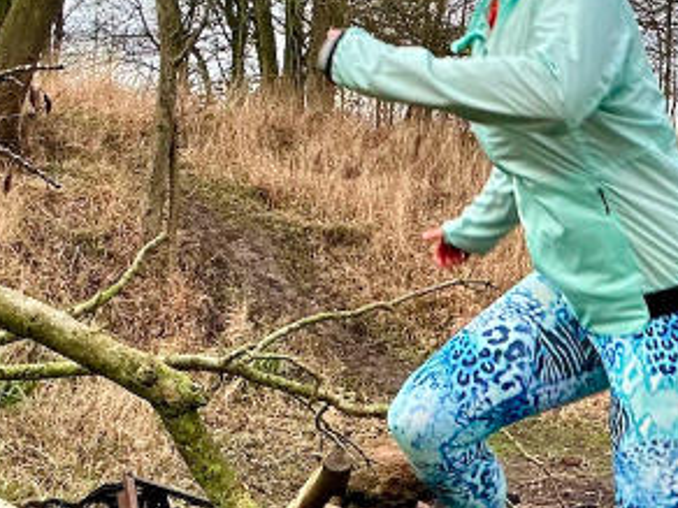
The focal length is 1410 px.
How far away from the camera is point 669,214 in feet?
10.8

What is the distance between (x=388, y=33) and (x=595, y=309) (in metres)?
17.6

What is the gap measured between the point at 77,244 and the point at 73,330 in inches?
484

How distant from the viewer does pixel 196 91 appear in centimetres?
2108

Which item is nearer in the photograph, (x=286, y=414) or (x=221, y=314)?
(x=286, y=414)

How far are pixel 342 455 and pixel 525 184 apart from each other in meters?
1.27

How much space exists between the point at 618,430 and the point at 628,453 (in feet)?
0.26

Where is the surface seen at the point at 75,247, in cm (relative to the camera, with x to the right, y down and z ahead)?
(-285, -8, 1581)

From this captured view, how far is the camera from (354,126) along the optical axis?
70.4 feet

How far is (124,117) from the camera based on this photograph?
19.4 meters

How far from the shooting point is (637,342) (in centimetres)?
330

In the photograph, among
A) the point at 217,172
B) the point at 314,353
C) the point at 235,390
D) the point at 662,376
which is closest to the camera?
the point at 662,376

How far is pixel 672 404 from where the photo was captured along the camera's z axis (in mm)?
3257

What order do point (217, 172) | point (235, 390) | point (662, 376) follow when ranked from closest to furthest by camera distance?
point (662, 376) → point (235, 390) → point (217, 172)

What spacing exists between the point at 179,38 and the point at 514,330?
38.5 feet

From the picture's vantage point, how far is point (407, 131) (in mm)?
21435

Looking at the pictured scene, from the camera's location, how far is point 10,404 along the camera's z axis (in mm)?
9930

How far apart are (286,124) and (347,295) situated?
3886 millimetres

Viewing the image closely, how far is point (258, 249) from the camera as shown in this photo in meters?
18.2

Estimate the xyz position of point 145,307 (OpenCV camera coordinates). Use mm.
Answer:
(-2047, 572, 15417)

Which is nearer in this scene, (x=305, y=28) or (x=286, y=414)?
(x=286, y=414)

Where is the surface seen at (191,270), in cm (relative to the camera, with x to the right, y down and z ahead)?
(-169, 19, 1669)

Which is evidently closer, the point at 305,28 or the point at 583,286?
the point at 583,286
